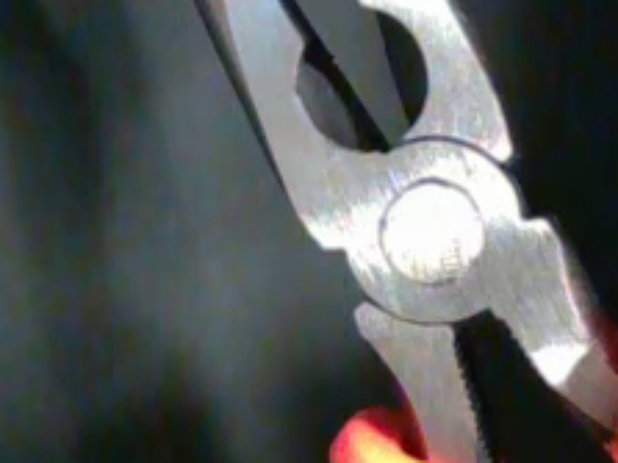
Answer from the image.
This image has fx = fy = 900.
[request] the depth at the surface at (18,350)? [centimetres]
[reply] 13.2 centimetres.
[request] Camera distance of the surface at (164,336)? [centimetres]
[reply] 13.5 centimetres.
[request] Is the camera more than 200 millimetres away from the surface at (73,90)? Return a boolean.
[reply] False
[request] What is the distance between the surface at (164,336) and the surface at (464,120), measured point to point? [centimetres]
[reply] 6.9 centimetres.
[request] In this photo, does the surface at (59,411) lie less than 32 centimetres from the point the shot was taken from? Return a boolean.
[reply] True
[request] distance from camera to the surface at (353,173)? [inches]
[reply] 3.2 inches.
